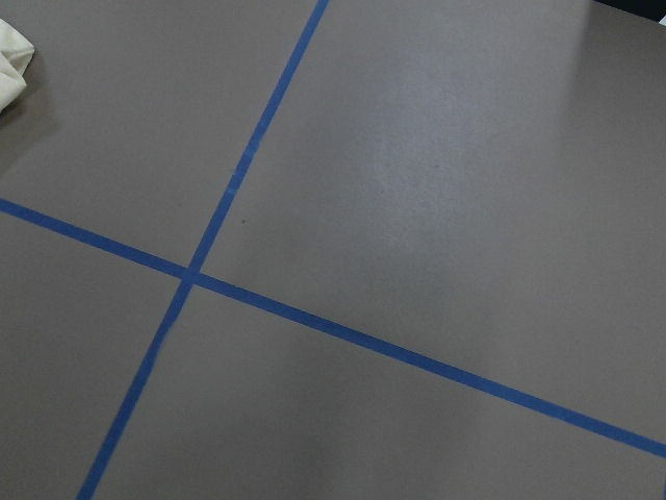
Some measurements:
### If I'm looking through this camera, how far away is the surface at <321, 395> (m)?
0.362

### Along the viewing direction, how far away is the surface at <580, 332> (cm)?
38.7

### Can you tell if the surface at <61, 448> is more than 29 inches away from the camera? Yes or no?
No.

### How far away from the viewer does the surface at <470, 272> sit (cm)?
39.6

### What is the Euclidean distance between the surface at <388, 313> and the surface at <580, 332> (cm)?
15.6

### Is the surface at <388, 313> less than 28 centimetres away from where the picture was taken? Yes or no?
No.

